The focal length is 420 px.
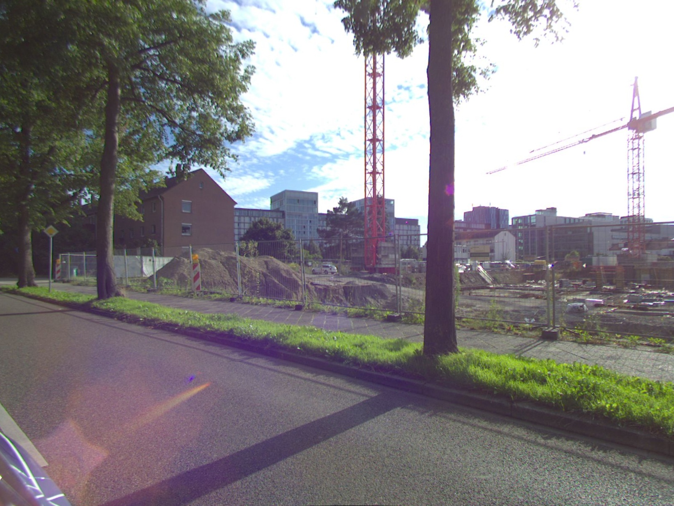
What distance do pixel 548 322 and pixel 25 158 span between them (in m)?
25.7

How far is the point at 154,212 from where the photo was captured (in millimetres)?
51975

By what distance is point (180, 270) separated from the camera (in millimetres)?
30264

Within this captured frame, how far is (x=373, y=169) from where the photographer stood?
5974 cm

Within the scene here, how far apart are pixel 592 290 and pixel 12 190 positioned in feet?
228

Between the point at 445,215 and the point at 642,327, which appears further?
the point at 642,327

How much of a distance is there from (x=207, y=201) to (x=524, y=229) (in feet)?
165

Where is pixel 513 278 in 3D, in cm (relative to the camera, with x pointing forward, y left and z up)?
(7601, -3255, -464)

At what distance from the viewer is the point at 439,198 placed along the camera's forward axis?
17.5 feet

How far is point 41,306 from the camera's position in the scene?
14847mm

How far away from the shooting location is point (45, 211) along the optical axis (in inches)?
930

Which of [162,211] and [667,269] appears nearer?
[162,211]

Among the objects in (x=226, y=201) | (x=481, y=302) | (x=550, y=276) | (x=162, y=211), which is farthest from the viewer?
(x=226, y=201)

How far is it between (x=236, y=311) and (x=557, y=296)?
8.20 m

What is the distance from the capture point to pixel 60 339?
842 cm

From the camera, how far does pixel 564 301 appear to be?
7.50 m

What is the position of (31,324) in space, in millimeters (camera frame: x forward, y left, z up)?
(10433, 7328, -1682)

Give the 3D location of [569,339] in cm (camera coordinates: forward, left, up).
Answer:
(2365, -1338, -482)

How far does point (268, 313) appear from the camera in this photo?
38.1 ft

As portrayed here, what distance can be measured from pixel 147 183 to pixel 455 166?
26.0 metres

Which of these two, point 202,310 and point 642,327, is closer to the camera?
point 202,310

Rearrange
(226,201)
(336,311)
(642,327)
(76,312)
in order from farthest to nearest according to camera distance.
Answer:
(226,201) > (642,327) > (76,312) > (336,311)

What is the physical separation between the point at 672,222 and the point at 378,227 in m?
51.5
